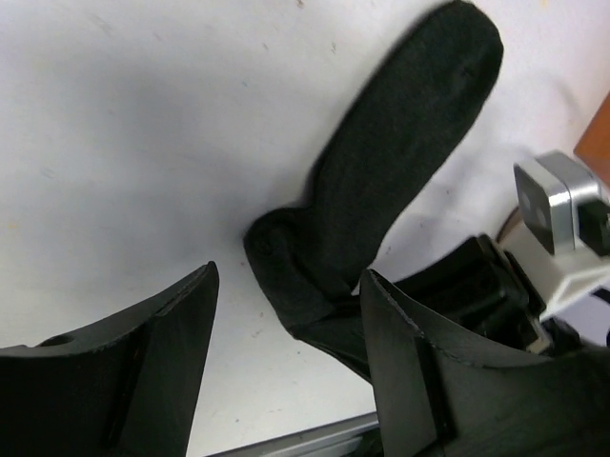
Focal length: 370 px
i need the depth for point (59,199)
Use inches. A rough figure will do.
Depth: 5 in.
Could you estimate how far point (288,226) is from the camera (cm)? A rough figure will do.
I'd say 20 cm.
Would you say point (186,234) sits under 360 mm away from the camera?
yep
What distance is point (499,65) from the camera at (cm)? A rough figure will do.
Roughly 22 cm.
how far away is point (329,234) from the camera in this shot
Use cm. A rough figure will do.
Looks like 21 cm.
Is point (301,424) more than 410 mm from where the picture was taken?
nope
